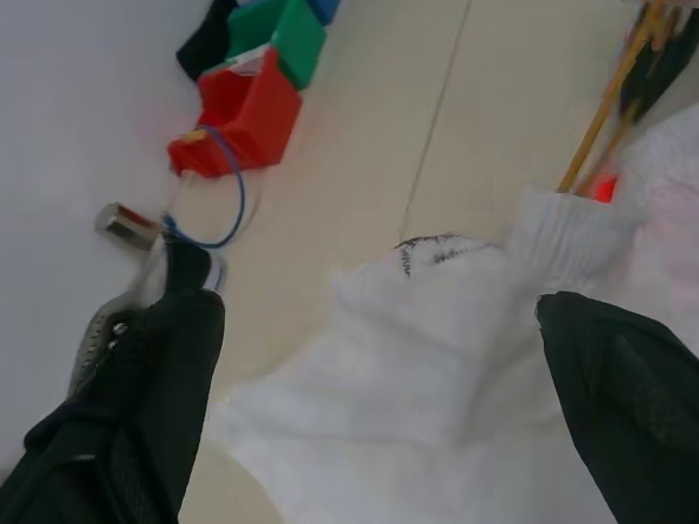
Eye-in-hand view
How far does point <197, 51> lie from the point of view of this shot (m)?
0.704 meters

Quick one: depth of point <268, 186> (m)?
0.563 meters

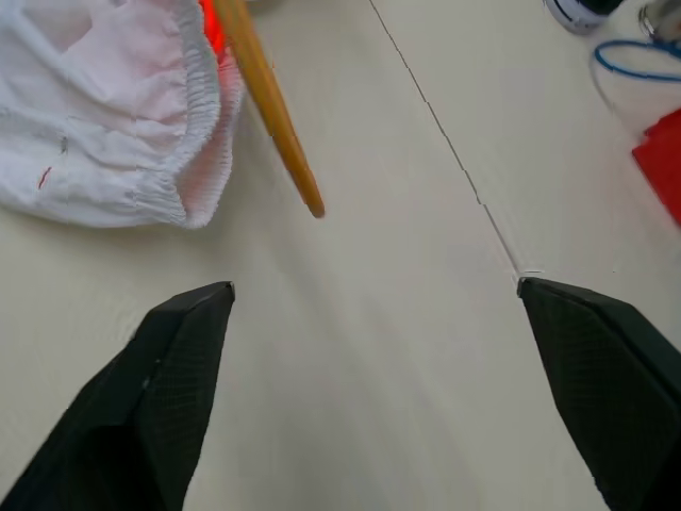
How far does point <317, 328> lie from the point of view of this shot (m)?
0.240 meters

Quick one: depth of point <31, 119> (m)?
0.199 meters

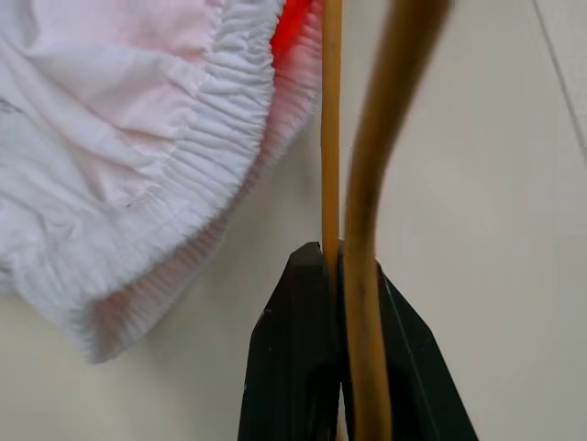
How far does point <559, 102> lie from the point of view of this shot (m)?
0.183 meters

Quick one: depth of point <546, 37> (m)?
0.188 meters

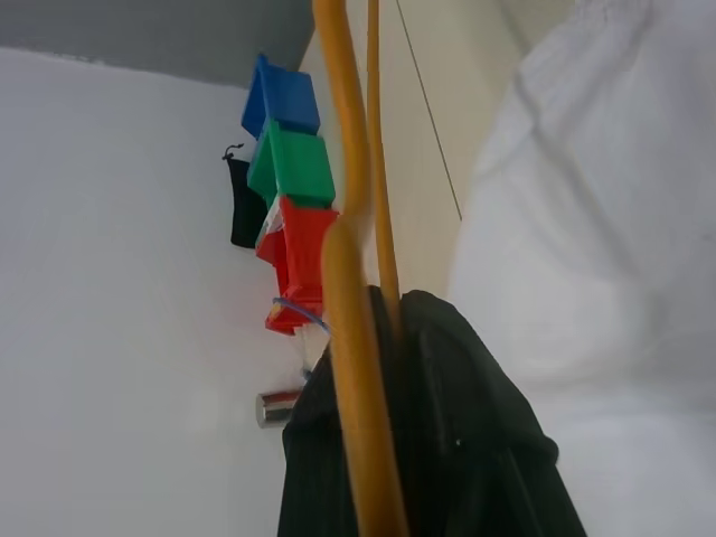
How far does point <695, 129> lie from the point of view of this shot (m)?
0.182 meters

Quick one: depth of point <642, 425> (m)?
0.197 meters

